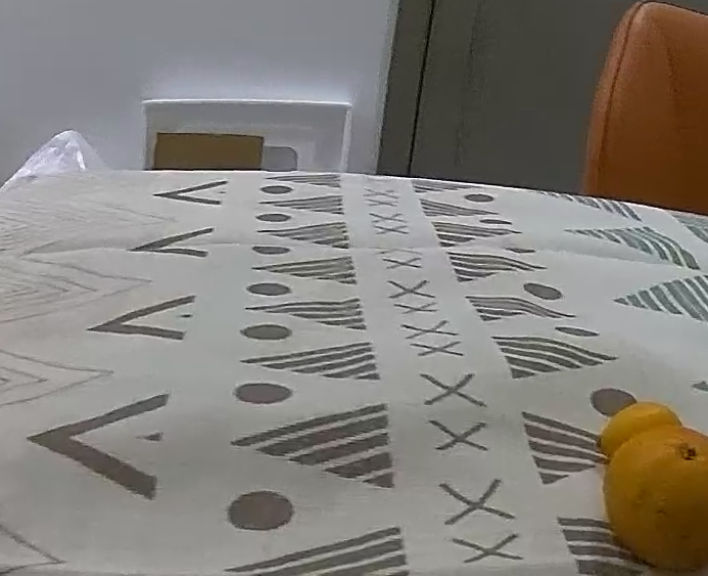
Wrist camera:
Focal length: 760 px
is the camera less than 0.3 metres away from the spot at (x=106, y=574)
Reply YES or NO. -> YES.
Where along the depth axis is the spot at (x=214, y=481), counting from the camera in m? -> The image puts the spot at (x=214, y=481) at a depth of 0.217 metres.
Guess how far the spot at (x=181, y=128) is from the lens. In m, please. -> The spot at (x=181, y=128) lies at roughly 1.649 metres from the camera.
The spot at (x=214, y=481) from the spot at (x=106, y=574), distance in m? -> Measured in 3D, the distance from the spot at (x=214, y=481) to the spot at (x=106, y=574) is 0.046 metres.
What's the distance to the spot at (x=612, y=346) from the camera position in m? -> From the viewpoint of this photo, the spot at (x=612, y=346) is 0.295 metres away.
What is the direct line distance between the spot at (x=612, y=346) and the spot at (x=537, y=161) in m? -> The real-world distance between the spot at (x=612, y=346) and the spot at (x=537, y=161) is approximately 1.478 metres.
